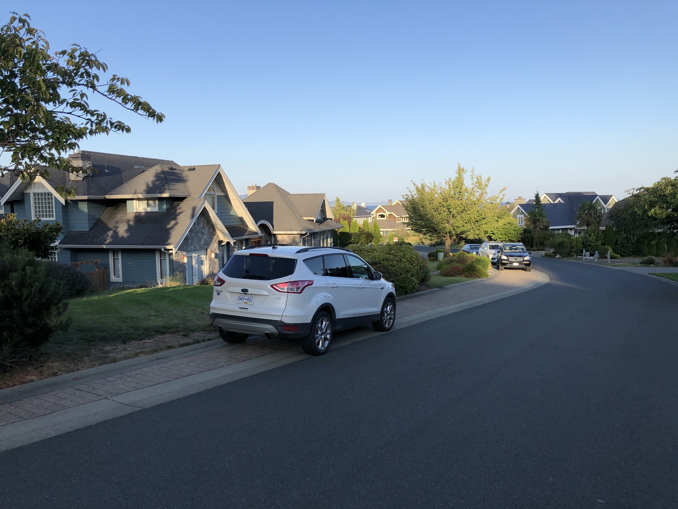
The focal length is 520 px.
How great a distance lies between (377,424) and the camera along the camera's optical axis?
18.5 ft

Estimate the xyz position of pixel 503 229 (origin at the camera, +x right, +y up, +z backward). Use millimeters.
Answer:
(18537, 2819, -58938)

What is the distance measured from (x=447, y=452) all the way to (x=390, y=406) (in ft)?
4.37

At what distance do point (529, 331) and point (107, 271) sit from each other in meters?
19.5

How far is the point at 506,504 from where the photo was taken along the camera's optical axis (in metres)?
4.04

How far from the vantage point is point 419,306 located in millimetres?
15461

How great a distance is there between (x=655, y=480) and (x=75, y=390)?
251 inches

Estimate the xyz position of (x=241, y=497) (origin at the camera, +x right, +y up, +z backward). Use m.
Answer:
(-0.76, -1.88, -4.05)

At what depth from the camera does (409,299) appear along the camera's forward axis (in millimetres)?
17141

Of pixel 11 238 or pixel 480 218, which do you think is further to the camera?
pixel 480 218

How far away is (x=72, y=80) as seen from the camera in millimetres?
9898

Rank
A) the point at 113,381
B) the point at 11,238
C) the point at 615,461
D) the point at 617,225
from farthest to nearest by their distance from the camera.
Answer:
1. the point at 617,225
2. the point at 11,238
3. the point at 113,381
4. the point at 615,461

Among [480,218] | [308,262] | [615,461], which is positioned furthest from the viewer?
[480,218]

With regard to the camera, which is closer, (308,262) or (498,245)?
(308,262)

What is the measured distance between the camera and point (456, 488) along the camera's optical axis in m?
4.24

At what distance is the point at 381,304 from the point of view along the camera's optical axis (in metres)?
11.0

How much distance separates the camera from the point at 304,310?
8375 millimetres

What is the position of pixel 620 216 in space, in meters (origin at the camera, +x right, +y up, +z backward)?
(28.49, 3.84, -52.94)

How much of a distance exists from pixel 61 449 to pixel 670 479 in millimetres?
5447

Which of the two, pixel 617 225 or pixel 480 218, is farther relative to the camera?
pixel 617 225

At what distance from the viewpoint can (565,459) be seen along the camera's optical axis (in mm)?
4848

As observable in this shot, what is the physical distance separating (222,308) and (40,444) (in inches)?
154

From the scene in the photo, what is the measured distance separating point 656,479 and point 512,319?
8.85m
